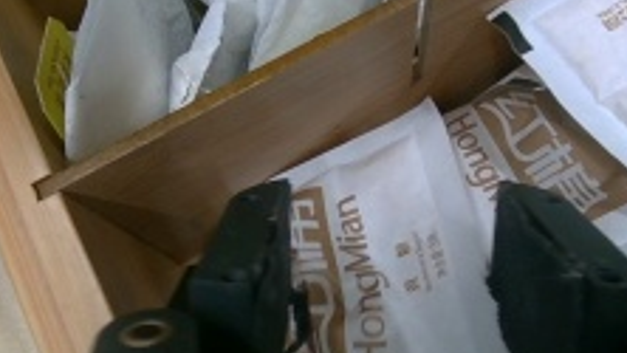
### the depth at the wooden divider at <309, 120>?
12.2 cm

